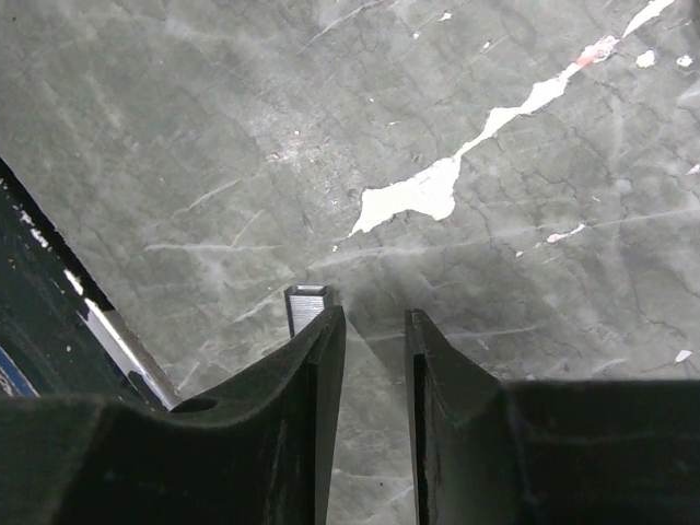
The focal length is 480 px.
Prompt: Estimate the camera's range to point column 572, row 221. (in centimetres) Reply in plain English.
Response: Point column 572, row 221 is at a depth of 12.8cm.

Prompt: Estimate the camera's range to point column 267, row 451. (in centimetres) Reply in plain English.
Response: Point column 267, row 451 is at a depth of 6.5cm.

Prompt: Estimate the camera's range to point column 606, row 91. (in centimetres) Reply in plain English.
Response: Point column 606, row 91 is at a depth of 11.6cm.

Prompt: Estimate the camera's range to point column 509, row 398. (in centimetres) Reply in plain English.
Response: Point column 509, row 398 is at a depth of 3.3cm.

